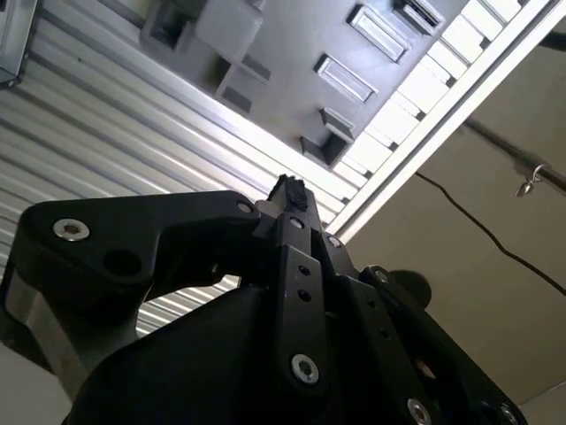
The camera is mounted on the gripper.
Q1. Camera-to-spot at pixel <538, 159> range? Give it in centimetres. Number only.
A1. 47.4

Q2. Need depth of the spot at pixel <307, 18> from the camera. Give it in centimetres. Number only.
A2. 29.3

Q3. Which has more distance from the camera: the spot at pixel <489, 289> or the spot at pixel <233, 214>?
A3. spot at pixel <489, 289>

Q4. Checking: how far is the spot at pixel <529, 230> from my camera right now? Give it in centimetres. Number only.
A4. 140.6

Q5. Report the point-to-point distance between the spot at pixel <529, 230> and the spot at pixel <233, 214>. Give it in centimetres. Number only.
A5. 165.6

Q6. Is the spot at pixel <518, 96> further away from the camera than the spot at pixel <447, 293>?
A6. Nope.

